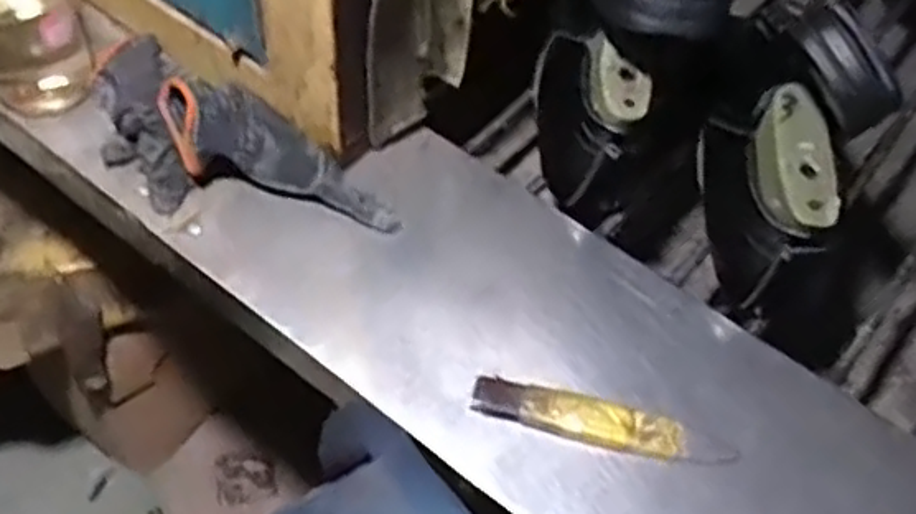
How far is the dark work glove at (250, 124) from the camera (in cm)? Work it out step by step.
Opposite edges: (101, 64), (397, 229)
True span parallel to the image plane ~ 24.6 cm
Apparent span = sqrt((397 - 101)**2 + (229 - 64)**2) = 339 px
Focal length ~ 920 px
Distance from the camera = focal length * true span / apparent span = 920 * 24.6 / 339 = 66.8 cm
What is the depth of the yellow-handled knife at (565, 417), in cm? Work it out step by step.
Opposite edges: (473, 389), (686, 446)
True span parallel to the image plane ~ 13.9 cm
Apparent span = sqrt((686 - 473)**2 + (446 - 389)**2) = 220 px
Distance from the camera = focal length * true span / apparent span = 920 * 13.9 / 220 = 58.1 cm
